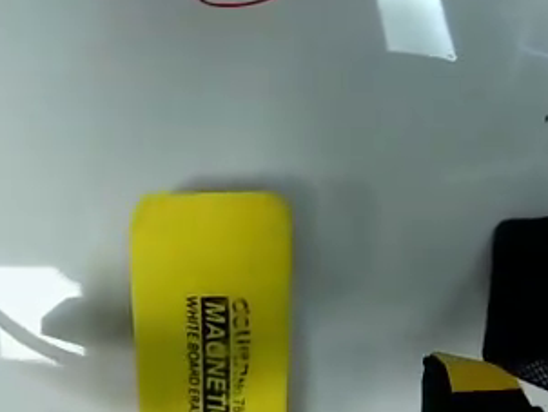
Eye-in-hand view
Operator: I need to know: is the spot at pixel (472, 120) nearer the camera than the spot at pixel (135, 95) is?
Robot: nope
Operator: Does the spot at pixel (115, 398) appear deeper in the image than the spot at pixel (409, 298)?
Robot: nope
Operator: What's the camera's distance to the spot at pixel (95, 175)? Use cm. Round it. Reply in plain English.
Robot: Looks like 13 cm.
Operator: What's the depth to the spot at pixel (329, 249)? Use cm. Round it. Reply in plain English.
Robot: 15 cm.
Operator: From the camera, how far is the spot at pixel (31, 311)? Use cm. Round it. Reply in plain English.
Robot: 12 cm.
